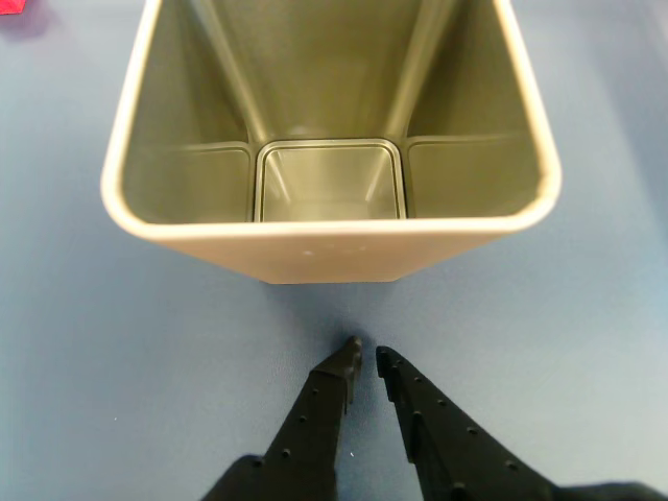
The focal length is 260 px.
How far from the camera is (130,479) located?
0.156 metres

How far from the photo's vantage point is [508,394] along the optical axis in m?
0.162

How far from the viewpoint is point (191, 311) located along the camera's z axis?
16.6 centimetres
